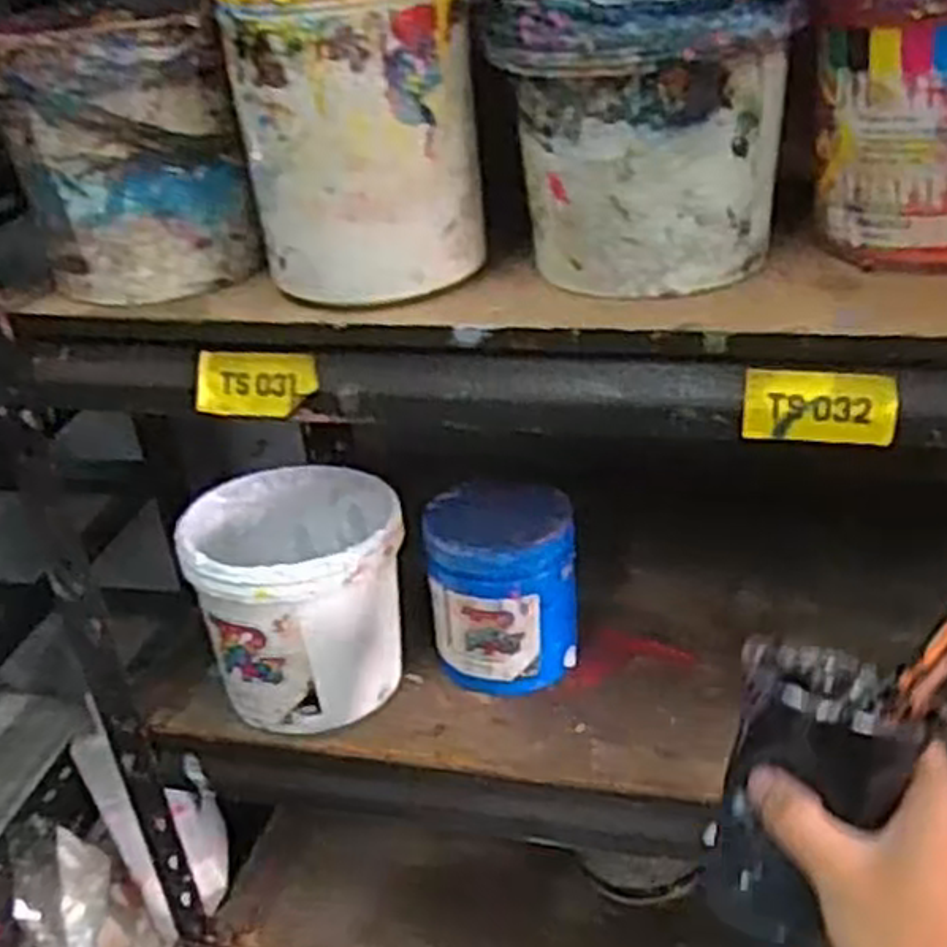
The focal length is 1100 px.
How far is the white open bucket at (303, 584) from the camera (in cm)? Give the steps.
Edges: (289, 466), (289, 735)
Real size ≈ 16.4 cm
Size in the image = 735 - 466 = 269 px
Depth = focal length · real size / size in the image = 1100 · 16.4 / 269 = 67.1 cm
